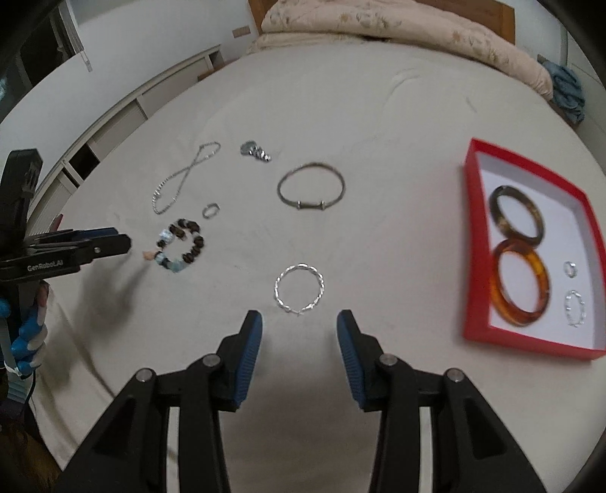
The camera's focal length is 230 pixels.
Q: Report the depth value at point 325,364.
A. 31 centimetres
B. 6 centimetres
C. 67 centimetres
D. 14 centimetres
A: D.
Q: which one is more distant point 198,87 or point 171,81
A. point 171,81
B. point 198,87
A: A.
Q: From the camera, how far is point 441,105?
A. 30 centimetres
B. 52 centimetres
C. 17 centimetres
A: A.
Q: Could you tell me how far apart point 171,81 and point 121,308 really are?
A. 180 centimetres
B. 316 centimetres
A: A.
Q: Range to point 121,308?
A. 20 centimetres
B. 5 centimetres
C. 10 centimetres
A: A.
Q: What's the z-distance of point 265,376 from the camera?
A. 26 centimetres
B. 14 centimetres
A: B.
